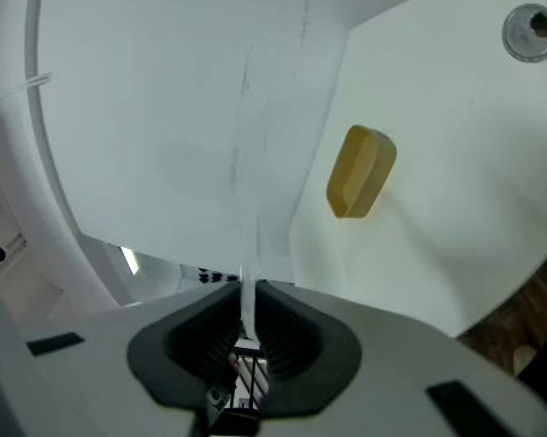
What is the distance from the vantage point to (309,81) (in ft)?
1.527

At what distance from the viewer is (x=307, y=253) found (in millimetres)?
593

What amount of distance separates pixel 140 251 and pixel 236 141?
3.044 ft

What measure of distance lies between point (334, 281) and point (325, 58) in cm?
61.3

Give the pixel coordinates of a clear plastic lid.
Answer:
[248,261]

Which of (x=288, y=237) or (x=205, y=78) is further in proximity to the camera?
(x=288, y=237)

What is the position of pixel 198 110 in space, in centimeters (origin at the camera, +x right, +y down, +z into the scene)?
(-24.4, -35.9, 50.3)

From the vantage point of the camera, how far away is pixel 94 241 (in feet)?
3.418

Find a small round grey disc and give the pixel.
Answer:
(530, 30)

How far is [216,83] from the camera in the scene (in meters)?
0.454

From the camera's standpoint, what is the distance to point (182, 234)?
86.0 centimetres

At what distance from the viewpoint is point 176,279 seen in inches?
155.03

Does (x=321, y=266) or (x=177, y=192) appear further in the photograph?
(x=177, y=192)

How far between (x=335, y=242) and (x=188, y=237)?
28.81 inches

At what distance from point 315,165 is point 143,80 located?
0.673 meters

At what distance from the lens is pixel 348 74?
398 mm

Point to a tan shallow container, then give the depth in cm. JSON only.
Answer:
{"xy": [358, 170], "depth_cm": 35.2}

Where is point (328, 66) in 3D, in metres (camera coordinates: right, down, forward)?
(0.183, -0.447, 0.437)

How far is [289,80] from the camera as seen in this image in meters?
0.462

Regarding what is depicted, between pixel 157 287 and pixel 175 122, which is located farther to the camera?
pixel 157 287
